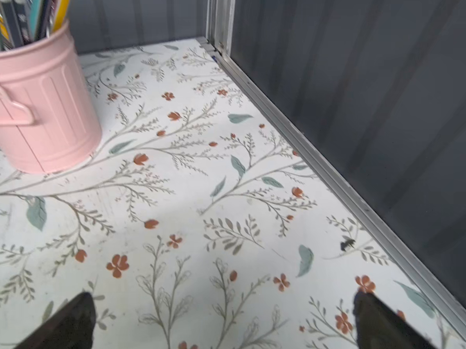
Q1. my fingertips and the pink pencil cup at (27, 108): how far apart? Tell me briefly.
A1. Estimated at 203 millimetres.

